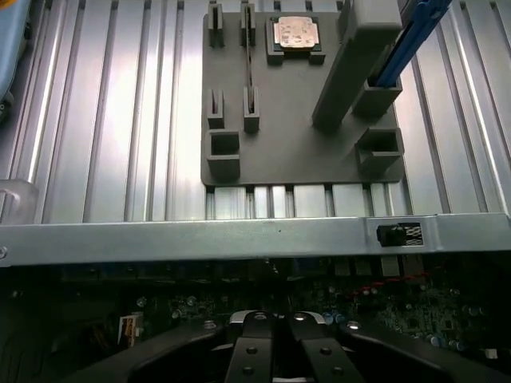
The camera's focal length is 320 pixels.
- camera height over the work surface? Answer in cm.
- 30.0 cm
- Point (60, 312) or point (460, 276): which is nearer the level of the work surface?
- Point (460, 276)
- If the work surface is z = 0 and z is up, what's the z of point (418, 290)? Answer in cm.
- 2.0 cm
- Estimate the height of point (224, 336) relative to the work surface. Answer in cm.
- 18.8 cm
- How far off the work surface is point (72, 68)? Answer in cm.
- 0.0 cm
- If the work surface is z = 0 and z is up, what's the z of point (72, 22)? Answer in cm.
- 0.0 cm
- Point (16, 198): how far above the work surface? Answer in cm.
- 13.4 cm
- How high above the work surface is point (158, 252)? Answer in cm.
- 16.9 cm
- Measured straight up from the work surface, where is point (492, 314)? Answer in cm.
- 2.0 cm
